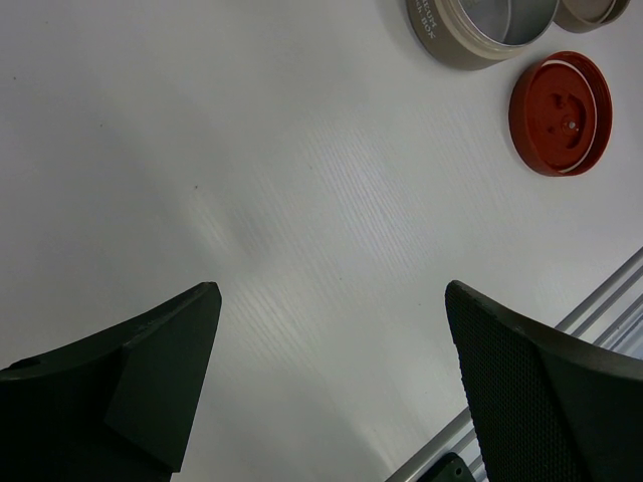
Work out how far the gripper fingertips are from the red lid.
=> roughly 36 cm
